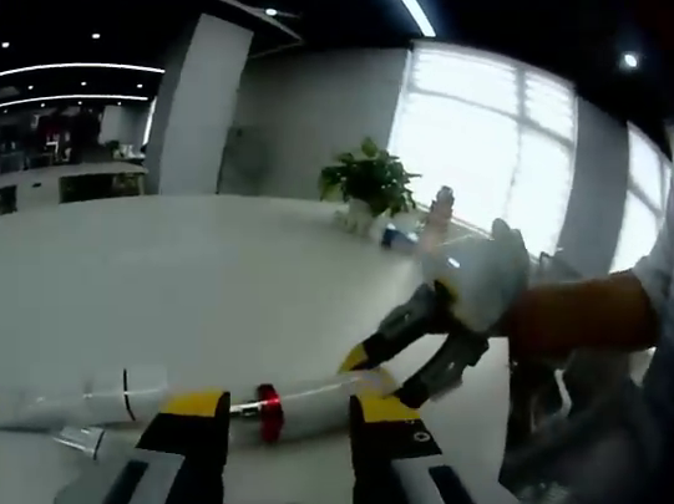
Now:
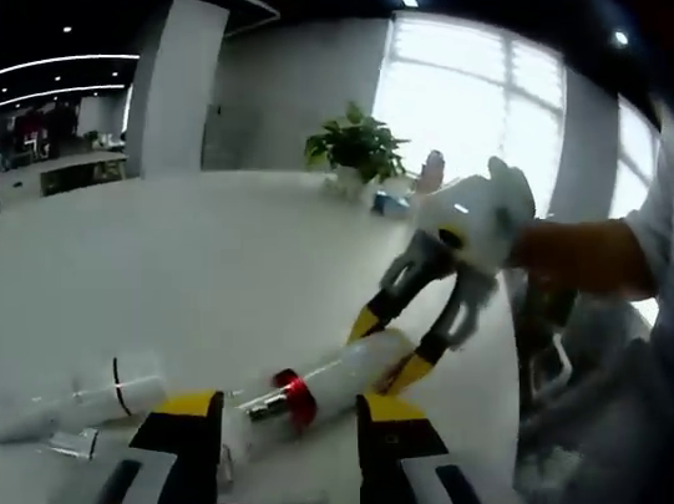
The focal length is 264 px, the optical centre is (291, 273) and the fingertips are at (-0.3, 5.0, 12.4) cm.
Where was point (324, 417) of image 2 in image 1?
[299, 435]
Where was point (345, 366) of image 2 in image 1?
[327, 394]
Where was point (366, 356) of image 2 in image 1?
[353, 387]
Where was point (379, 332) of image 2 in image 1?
[366, 370]
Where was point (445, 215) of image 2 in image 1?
[441, 270]
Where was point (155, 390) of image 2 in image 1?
[160, 399]
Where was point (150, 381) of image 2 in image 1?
[156, 392]
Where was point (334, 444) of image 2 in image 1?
[307, 461]
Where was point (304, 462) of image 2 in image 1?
[277, 474]
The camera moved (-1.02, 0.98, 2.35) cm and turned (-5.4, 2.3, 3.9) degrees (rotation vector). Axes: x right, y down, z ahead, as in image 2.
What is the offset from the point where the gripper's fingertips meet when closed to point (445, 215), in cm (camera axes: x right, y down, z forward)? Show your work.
Same point in image 1: (441, 270)
Lens distortion: too large to triangulate
Estimated depth ≈ 14.4 cm
Right of the camera ≈ 9.7 cm
Down from the camera ≈ -3.7 cm
From the fingertips = (right, down, depth) − fingertips = (9.7, -3.7, 14.4) − (-0.3, 5.0, 12.4) = (10.0, -8.7, 2.0) cm
Between the fingers? no
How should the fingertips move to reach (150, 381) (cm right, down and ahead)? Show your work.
Same point in image 1: (156, 392)
Lens distortion: too large to triangulate
Estimated depth ≈ 15.0 cm
Right of the camera ≈ -9.6 cm
Down from the camera ≈ 7.3 cm
From the fingertips = (right, down, depth) − fingertips = (-9.6, 7.3, 15.0) − (-0.3, 5.0, 12.4) = (-9.3, 2.3, 2.6) cm
Between the fingers? no
